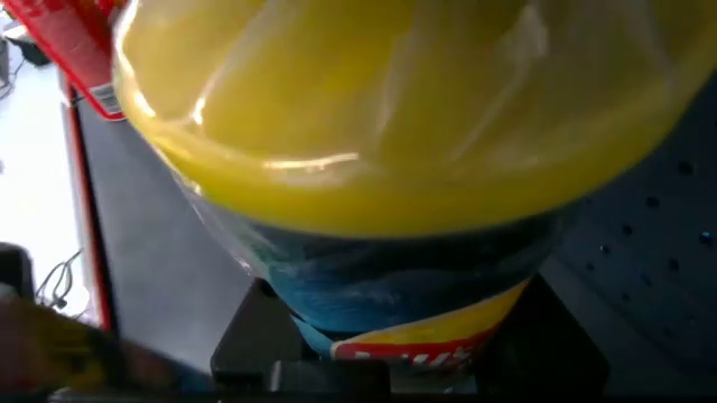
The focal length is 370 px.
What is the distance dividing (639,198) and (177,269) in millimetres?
290

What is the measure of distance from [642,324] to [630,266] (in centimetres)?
3.7

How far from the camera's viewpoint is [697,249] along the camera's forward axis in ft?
0.54

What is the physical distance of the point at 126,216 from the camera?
309mm

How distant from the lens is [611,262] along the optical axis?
0.21 m

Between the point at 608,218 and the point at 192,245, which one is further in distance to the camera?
the point at 192,245

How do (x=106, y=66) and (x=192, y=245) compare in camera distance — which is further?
(x=106, y=66)

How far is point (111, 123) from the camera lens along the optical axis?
1.284 ft

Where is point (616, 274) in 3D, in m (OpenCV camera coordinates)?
(0.148, 0.041, 0.207)

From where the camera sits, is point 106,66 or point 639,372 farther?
point 106,66

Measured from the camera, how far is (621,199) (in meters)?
0.18

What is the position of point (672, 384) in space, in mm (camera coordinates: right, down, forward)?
(167, 95, 193)

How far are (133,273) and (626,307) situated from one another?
1.075ft

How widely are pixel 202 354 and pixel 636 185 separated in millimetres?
259

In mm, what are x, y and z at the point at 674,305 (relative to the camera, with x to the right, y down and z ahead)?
(161, 52, 185)

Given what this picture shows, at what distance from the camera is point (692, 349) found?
187 millimetres

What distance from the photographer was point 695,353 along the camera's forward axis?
0.612 ft

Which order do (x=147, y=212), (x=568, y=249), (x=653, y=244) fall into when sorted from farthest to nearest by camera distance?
(x=147, y=212)
(x=568, y=249)
(x=653, y=244)

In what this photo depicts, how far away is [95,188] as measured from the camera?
1.090 ft

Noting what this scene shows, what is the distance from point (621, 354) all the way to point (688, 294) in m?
0.05

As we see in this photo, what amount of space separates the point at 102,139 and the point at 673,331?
48.2 cm

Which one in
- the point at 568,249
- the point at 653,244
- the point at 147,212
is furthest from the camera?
the point at 147,212

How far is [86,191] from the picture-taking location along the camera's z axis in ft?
1.10
